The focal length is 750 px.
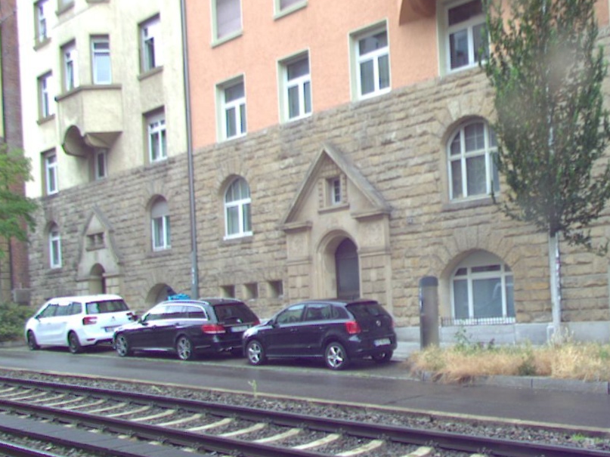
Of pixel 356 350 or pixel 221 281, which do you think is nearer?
pixel 356 350

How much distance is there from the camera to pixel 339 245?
22.4m

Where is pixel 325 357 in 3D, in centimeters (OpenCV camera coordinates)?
(43, 263, 1568)

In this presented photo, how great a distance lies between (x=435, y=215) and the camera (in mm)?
19231

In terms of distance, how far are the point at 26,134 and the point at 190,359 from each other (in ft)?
70.7

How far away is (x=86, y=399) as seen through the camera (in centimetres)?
1256

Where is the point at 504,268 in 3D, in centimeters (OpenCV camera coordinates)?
(495, 95, 1826)

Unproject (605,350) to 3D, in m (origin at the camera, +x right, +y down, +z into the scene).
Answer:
(5.28, 2.07, 12.69)

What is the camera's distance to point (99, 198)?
31.7 m

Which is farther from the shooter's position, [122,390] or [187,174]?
[187,174]

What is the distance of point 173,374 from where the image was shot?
52.9 ft

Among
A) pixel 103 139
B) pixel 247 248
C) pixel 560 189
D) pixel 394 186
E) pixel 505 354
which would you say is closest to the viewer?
pixel 560 189

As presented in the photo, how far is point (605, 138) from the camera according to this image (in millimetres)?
13499

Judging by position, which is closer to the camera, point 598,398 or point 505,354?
point 598,398

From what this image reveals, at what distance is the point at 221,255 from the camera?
2574cm

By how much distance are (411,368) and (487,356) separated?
2.79 metres

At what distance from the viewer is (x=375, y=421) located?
8951 millimetres

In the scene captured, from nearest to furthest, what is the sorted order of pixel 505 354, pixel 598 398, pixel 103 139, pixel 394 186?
pixel 598 398
pixel 505 354
pixel 394 186
pixel 103 139

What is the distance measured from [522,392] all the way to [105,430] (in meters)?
6.44

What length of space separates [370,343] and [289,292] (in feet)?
26.3

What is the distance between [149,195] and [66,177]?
6.55 m

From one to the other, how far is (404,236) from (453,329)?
9.39 ft

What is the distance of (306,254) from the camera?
73.6ft
